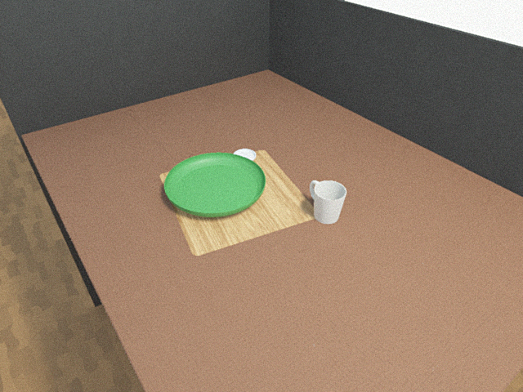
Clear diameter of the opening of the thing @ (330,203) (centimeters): 7.2
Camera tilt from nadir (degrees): 51
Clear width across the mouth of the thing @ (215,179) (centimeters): 25.9
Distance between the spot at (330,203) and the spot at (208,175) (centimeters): 36.1
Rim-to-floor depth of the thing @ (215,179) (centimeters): 2.8
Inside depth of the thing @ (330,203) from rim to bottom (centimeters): 7.6
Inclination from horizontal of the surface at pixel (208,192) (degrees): 0
